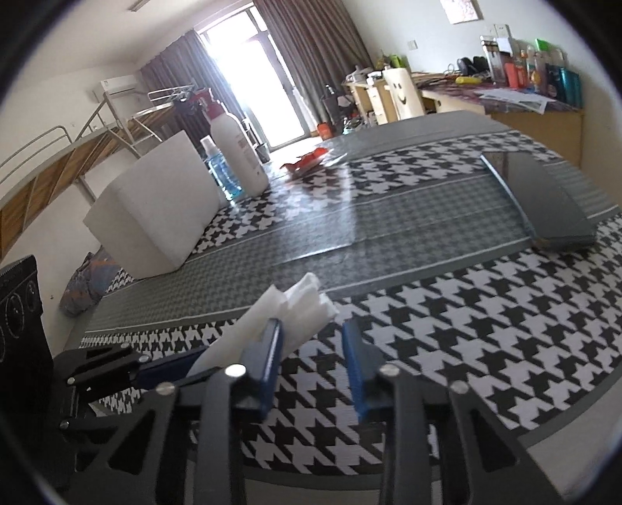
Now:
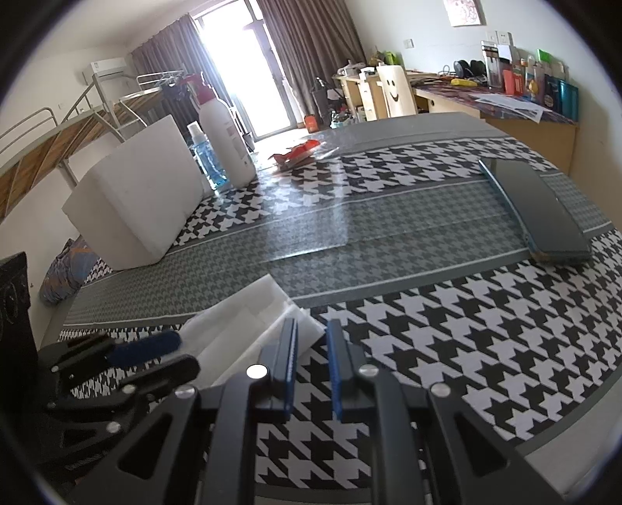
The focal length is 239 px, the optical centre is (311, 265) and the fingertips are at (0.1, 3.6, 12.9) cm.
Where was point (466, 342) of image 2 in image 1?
[467, 330]
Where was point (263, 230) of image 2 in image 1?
[276, 235]
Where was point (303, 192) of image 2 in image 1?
[313, 198]
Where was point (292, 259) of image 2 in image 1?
[302, 260]
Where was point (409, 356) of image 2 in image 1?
[409, 345]
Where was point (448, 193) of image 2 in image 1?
[450, 190]
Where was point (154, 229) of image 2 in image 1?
[173, 238]
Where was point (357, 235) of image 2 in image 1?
[363, 235]
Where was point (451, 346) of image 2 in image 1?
[451, 335]
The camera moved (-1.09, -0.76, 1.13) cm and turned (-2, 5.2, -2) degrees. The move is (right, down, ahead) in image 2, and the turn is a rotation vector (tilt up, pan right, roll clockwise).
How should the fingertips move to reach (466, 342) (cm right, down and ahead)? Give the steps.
Same point in image 1: (467, 330)
Lens distortion: too large to triangulate
Depth by eye ≈ 11.0 cm
Right of the camera ≈ 8.9 cm
Down from the camera ≈ 4.4 cm
From the fingertips = (right, down, depth) - fingertips = (8.9, 4.4, 11.0) - (0.1, 3.6, 12.9) = (8.8, 0.8, -1.9) cm
Would the fingertips close on that exact spot? no
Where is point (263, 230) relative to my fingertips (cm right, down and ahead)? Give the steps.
Same point in image 1: (276, 235)
Lens distortion: small
Corrected for the turn = (276, 235) rotated by (2, -5.2, 2) degrees = (254, 224)
Disparity in x = 254 - 263 = -9 px, too small to triangulate
Depth by eye ≈ 24.2 cm
Right of the camera = (x - centre x) × depth / focal length = (263 - 311) × 24.2 / 239 = -4.9 cm
Down from the camera = (y - centre y) × depth / focal length = (230 - 265) × 24.2 / 239 = -3.5 cm
From the fingertips = (right, down, depth) - fingertips = (-4.9, -3.5, 24.2) - (0.1, 3.6, 12.9) = (-5.0, -7.1, 11.3) cm
Would the fingertips close on that exact spot? no
